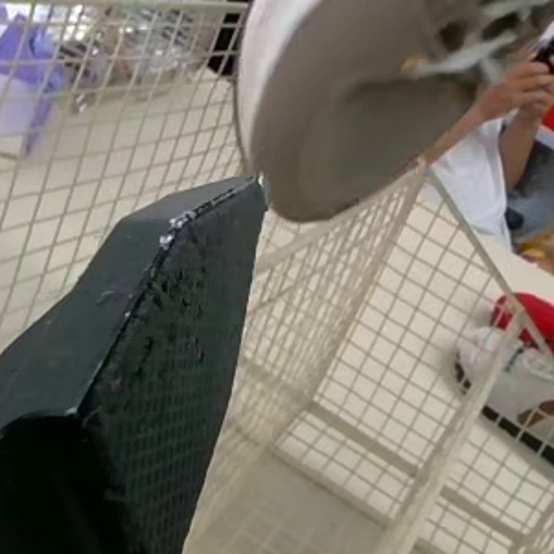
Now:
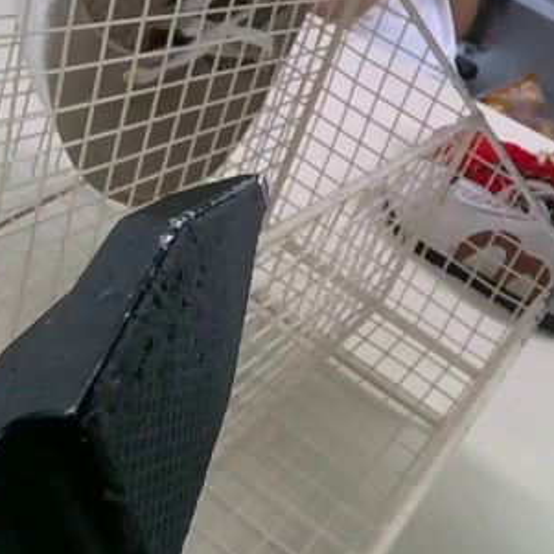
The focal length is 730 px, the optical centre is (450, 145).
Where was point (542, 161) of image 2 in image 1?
out of view
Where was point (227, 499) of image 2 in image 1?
out of view
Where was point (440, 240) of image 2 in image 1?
[509, 407]
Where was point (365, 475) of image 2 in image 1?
out of view
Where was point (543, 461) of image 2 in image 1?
out of view
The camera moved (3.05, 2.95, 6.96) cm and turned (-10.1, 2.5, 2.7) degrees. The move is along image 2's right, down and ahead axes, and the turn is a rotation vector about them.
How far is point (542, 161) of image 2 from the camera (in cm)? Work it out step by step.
Match in image 1: out of view, so can't triangulate
Depth ≈ 55.7 cm
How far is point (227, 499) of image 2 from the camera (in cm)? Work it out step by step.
Match in image 1: out of view, so can't triangulate
Depth ≈ 27.1 cm
